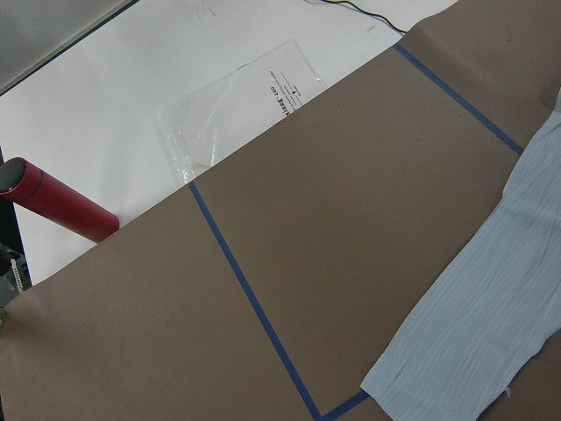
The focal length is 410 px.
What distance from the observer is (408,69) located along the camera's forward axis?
63.1 centimetres

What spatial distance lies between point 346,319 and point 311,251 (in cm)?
10.2

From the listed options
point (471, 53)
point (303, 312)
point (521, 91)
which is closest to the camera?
point (303, 312)

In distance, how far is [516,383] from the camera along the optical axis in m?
0.43

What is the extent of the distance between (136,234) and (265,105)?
1.179 ft

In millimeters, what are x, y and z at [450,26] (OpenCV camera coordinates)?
(268, -293, 641)

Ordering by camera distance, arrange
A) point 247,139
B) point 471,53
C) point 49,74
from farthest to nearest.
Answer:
1. point 49,74
2. point 247,139
3. point 471,53

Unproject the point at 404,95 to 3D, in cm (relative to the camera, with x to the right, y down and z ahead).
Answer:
(18.6, -17.8, 61.5)

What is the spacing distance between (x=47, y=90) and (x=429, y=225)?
3.258 ft

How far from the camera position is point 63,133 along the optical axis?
0.95m

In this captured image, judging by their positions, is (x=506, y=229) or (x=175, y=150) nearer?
(x=506, y=229)

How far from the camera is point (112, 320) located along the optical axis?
59.9 centimetres

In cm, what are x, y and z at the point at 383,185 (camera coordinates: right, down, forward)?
(14.2, -3.8, 56.7)

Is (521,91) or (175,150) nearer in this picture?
(521,91)

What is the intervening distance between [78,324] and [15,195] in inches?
8.47

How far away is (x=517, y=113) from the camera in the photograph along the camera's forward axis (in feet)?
1.82

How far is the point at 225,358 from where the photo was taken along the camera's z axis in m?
0.53

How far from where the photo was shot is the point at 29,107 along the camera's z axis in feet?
3.38

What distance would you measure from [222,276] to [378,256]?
0.715 feet

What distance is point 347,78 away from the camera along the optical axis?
65.6 cm

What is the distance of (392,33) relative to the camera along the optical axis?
2.633 ft

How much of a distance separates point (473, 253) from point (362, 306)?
150mm

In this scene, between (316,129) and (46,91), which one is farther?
(46,91)
